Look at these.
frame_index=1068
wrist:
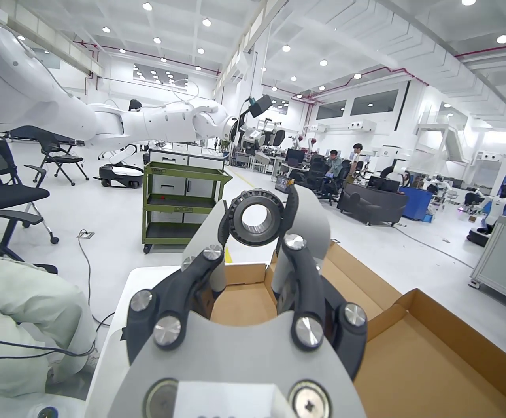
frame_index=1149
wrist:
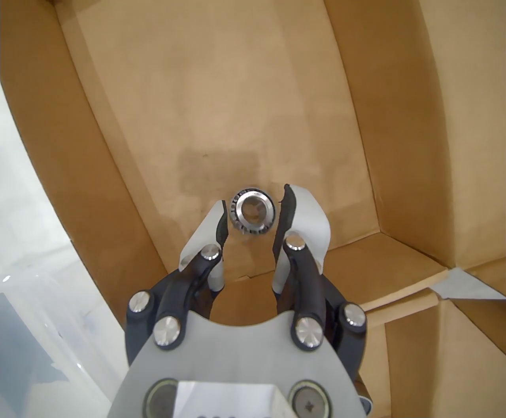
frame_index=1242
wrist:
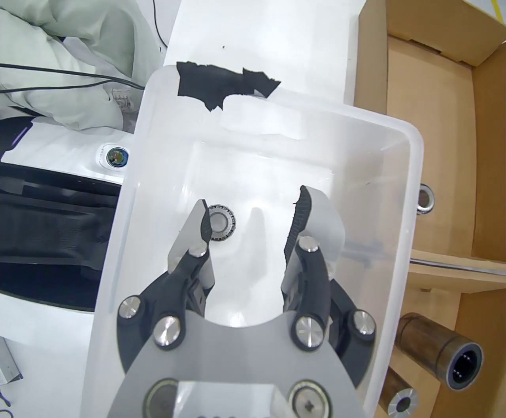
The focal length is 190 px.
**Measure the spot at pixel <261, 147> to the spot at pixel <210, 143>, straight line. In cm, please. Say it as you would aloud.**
six centimetres

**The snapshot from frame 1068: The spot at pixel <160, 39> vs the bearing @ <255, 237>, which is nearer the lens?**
the bearing @ <255, 237>

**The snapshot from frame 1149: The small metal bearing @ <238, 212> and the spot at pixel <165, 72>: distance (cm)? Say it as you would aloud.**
twelve centimetres

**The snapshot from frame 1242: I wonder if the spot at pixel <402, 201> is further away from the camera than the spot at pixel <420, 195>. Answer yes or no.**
no

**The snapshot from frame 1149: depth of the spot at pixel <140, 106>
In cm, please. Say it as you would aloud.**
fifteen centimetres

